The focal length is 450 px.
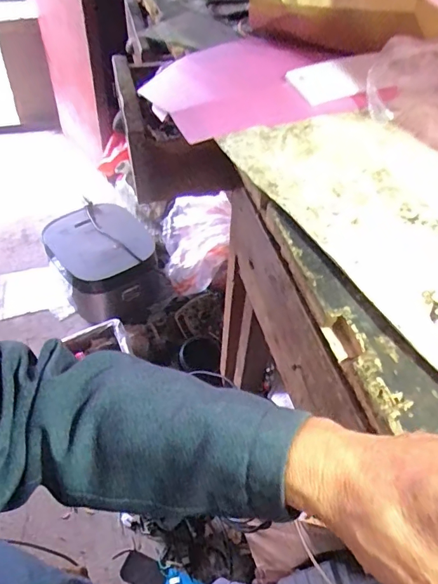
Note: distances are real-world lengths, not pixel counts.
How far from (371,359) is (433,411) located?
4.8 centimetres

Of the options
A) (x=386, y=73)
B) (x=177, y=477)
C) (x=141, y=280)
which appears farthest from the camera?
(x=141, y=280)

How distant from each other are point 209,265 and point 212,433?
0.967 meters

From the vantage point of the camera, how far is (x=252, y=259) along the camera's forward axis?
1.812ft

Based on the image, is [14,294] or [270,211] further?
[14,294]

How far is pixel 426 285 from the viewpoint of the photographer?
0.342m

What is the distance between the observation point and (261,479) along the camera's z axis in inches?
8.89

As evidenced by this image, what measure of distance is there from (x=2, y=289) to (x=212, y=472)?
129.7 centimetres

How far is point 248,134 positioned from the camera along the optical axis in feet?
1.586

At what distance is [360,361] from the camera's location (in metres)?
0.298

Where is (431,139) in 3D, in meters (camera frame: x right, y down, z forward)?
(0.235, -0.168, 0.493)

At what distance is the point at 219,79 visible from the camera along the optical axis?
57.1 centimetres

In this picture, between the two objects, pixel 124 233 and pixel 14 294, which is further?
pixel 14 294

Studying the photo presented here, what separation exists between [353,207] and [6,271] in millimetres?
1240

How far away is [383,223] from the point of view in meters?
0.388

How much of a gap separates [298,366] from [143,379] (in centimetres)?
20.2

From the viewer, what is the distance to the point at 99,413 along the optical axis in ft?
0.901

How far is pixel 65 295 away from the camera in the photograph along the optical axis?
133.7 cm

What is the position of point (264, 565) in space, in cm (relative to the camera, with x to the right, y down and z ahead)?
(7.7, 46.5, 76.2)

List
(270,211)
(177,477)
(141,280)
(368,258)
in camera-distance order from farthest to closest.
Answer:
(141,280), (270,211), (368,258), (177,477)

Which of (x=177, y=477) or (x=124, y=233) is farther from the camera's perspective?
(x=124, y=233)

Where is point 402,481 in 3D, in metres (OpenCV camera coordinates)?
(0.081, 0.084, 0.197)

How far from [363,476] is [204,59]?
22.45 inches
